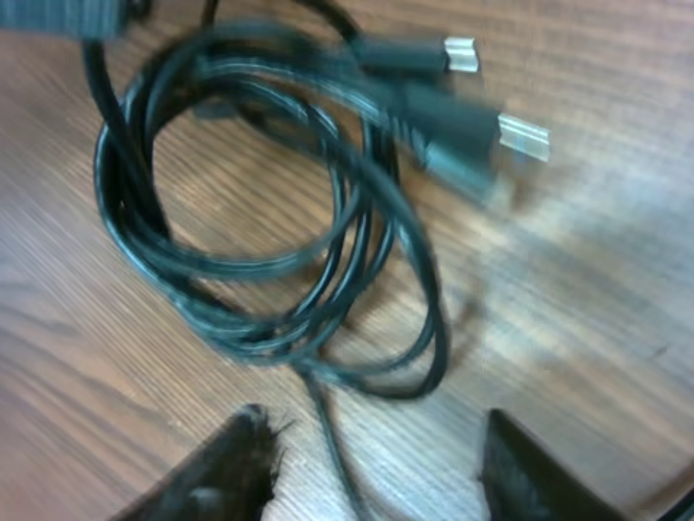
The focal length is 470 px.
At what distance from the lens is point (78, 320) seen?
0.860ft

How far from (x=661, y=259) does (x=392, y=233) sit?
0.291ft

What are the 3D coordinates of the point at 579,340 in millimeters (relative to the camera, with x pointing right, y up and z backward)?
(76, -26, -147)

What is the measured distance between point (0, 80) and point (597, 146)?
34.7 cm

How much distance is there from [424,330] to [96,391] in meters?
0.183

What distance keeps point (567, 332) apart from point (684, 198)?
0.055 m

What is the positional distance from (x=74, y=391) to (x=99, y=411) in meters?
0.021

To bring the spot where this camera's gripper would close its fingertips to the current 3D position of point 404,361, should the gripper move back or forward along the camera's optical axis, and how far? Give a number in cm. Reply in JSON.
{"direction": "forward", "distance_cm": 8.0}

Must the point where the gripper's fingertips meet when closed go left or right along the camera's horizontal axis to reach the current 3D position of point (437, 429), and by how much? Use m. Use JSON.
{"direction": "right", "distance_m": 0.025}

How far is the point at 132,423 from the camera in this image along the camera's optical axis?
0.239m

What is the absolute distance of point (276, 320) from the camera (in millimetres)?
175

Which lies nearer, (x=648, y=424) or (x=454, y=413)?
(x=648, y=424)

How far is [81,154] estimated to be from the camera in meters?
0.268

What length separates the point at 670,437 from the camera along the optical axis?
134 millimetres

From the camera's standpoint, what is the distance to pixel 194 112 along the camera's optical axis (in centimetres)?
23.1

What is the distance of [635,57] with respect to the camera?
0.144 metres

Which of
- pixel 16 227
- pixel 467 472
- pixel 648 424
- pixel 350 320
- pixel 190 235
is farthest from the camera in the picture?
pixel 16 227

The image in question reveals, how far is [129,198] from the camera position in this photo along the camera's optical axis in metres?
0.161

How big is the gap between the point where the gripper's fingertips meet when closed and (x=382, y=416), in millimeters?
87

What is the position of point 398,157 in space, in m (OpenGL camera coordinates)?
(0.020, 0.040, -0.179)

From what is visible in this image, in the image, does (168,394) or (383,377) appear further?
(168,394)

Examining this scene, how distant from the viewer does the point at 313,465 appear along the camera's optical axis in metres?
0.191

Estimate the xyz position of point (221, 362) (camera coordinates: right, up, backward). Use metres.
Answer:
(-0.055, -0.046, -0.215)

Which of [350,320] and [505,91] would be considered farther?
[350,320]

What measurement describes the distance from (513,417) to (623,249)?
0.066 m

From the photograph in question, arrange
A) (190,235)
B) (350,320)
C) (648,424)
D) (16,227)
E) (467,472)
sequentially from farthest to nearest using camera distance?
(16,227), (190,235), (350,320), (467,472), (648,424)

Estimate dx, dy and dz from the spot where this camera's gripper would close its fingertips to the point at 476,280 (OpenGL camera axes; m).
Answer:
(0.039, 0.027, -0.069)
